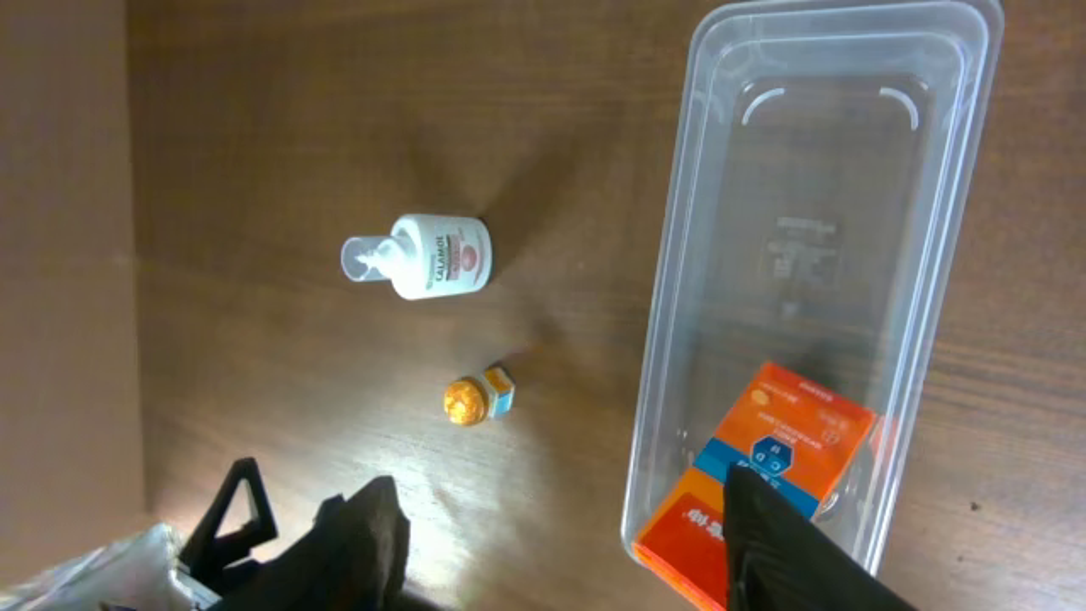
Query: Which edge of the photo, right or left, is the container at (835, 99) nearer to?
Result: right
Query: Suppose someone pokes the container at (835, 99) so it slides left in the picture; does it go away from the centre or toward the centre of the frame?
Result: toward the centre
